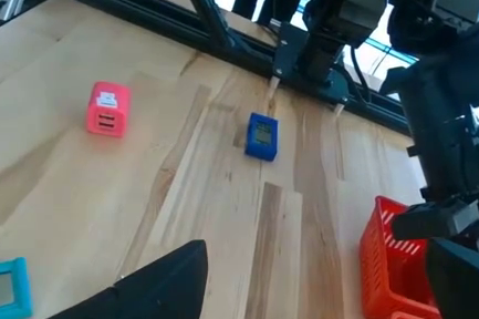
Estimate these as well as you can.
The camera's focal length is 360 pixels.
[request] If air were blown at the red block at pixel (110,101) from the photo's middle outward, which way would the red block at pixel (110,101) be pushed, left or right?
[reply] Left.
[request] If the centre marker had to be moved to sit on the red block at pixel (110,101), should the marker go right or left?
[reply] Left.
